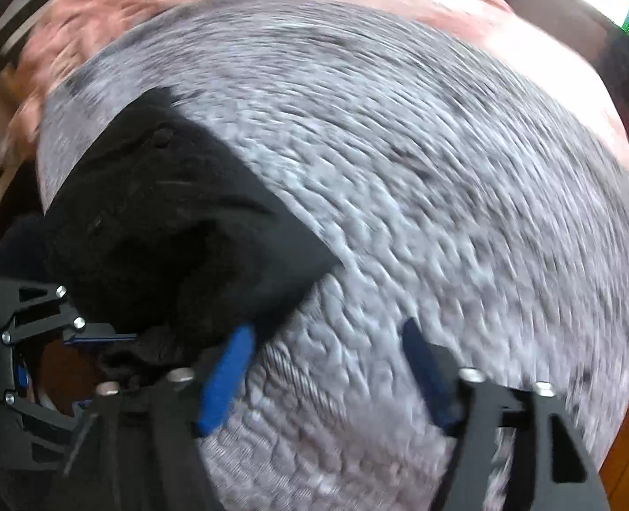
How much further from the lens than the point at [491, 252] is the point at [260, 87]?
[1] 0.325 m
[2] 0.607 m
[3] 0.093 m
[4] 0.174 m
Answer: [3]
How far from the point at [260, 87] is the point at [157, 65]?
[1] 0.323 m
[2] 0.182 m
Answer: [1]
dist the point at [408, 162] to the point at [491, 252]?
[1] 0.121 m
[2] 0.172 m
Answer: [1]
